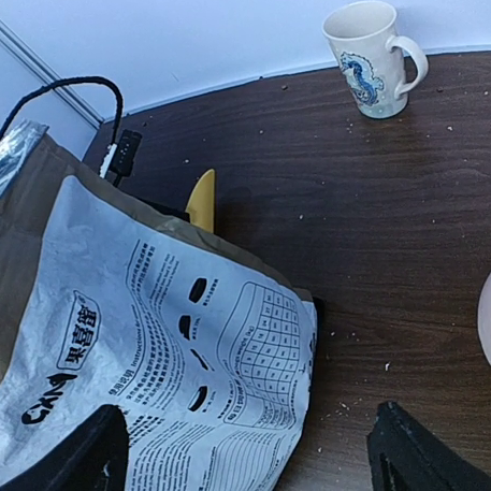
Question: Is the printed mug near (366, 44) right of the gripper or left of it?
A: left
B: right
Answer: B

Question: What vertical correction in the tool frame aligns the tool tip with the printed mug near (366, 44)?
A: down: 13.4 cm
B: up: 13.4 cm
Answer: B

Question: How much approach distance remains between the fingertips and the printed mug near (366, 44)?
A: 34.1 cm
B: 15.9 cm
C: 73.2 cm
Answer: A

